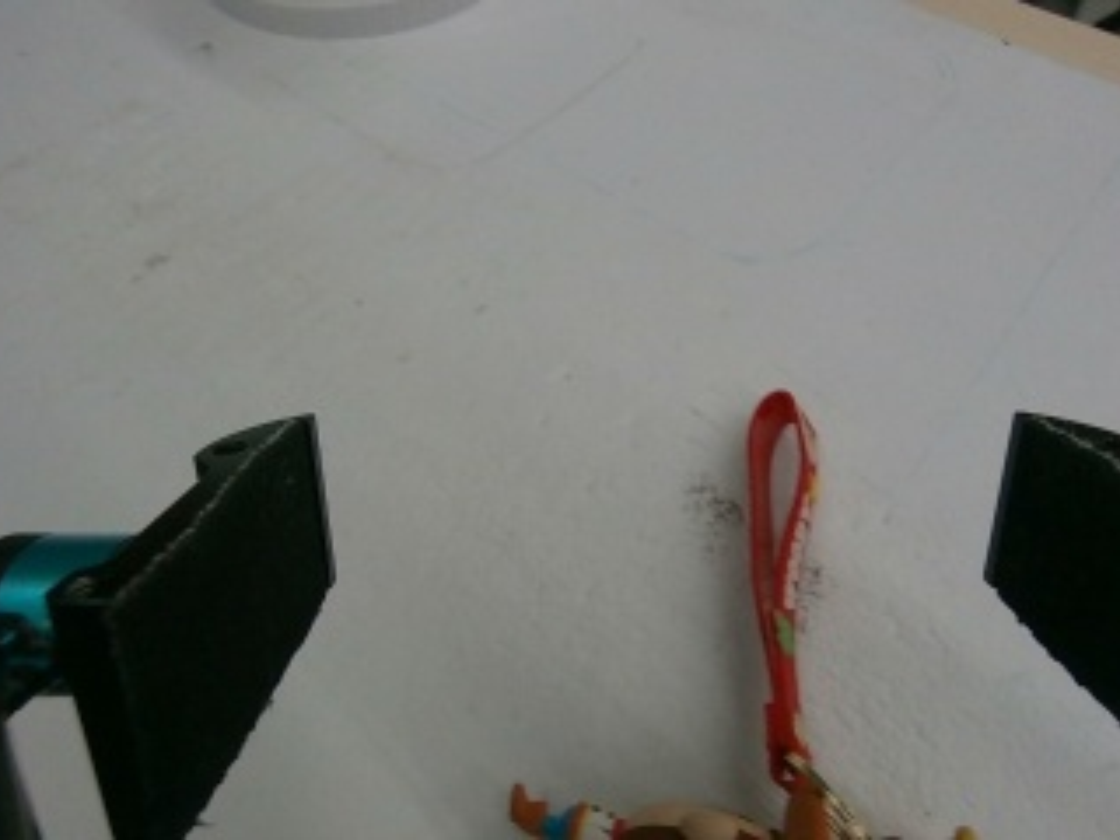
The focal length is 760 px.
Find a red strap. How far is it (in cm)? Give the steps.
Pixel: (775, 418)
Opposite edges: (784, 393), (784, 785)
Apparent span = 785 - 393 = 392 px
Physical span: about 10.8 cm
Distance from the camera = focal length * physical span / apparent span = 760 * 10.8 / 392 = 20.9 cm
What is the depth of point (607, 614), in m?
0.207
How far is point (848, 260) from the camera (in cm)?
27.7
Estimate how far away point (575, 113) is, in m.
0.328
